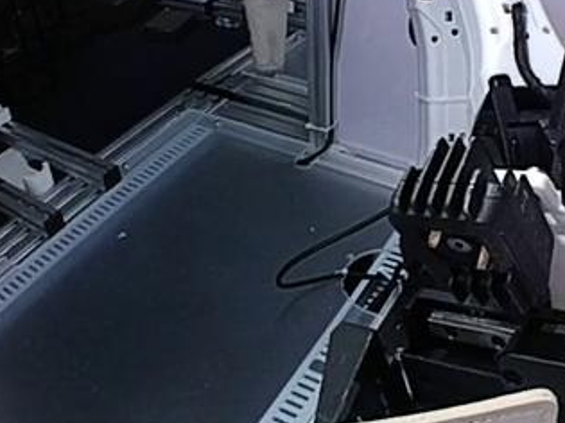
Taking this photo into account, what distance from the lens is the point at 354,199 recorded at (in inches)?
30.82

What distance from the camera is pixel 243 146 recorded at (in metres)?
0.892

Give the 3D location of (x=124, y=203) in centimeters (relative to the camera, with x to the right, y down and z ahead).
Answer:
(-21.1, -0.9, 80.2)

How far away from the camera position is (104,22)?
3324 mm

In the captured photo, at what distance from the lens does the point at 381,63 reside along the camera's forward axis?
0.766 m

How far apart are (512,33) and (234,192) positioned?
1.729 feet

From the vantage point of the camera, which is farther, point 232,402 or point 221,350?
point 221,350

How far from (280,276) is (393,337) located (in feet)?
1.495

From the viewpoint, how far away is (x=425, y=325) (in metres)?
0.234

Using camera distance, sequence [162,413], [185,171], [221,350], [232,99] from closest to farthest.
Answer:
[162,413], [221,350], [185,171], [232,99]

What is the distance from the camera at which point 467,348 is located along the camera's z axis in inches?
8.83

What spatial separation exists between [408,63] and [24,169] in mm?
574

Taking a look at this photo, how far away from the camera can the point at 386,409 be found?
23.1 cm

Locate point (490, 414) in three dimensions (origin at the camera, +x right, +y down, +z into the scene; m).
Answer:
(0.039, 0.040, 0.109)

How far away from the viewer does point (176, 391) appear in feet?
1.886

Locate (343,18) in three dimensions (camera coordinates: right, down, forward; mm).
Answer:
(77, -247, 756)

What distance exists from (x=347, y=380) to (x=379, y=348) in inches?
0.80

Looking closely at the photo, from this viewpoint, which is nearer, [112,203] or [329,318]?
[329,318]

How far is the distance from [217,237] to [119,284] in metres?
0.133

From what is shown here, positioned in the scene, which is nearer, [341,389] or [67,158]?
[341,389]

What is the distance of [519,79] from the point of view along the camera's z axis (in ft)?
1.021

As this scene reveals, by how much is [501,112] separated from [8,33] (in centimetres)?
341.9

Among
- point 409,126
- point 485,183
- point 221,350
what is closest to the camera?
point 485,183
